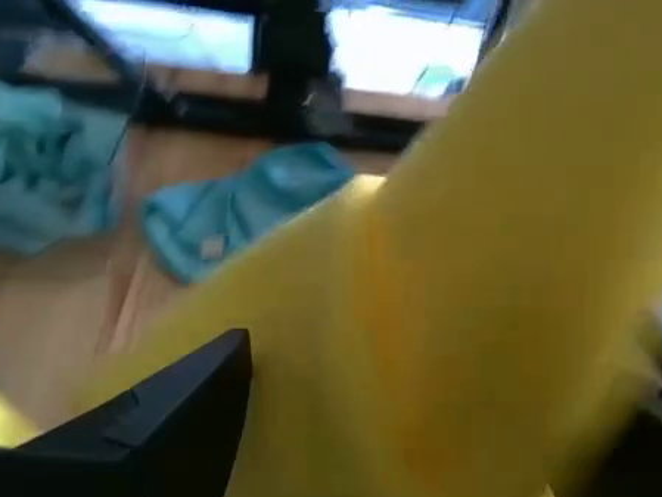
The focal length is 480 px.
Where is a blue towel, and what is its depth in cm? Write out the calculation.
Location: (16, 146)
Opposite edges: (2, 248), (27, 89)
Size in the image = sqrt((27 - 2)^2 + (248 - 89)^2) = 161 px
Real size ≈ 14.7 cm
Distance from the camera = focal length * real size / size in the image = 480 * 14.7 / 161 = 43.8 cm
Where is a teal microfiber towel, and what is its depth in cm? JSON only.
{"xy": [204, 219], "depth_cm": 47.5}
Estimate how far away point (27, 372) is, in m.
0.353
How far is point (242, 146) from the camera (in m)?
0.604
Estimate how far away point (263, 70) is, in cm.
55.6
